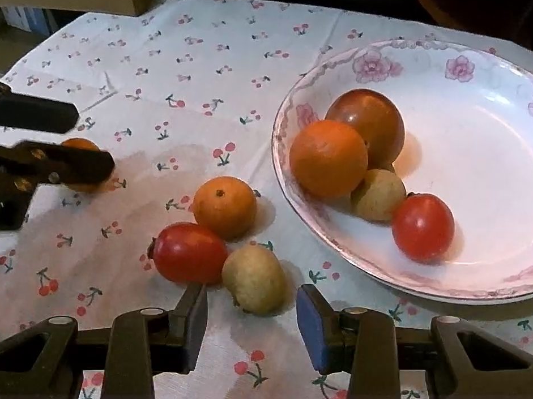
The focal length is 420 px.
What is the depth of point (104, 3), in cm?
39.9
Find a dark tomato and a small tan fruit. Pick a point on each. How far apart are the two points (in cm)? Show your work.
Dark tomato: pixel (366, 124), depth ≈ 19.4 cm
Small tan fruit: pixel (377, 194), depth ≈ 18.4 cm
Difference across the image ≈ 3.3 cm
Depth difference = 19.4 - 18.4 = 1.0 cm
Straight-line distance = √(difference across the image² + depth difference²) = √(3.3² + 1.0²) = 3.4 cm
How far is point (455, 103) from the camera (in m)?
0.240
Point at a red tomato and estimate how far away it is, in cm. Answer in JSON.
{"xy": [423, 227], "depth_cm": 16.7}
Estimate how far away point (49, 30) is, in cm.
66.2
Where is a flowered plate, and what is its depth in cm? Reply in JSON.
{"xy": [504, 161], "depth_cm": 20.7}
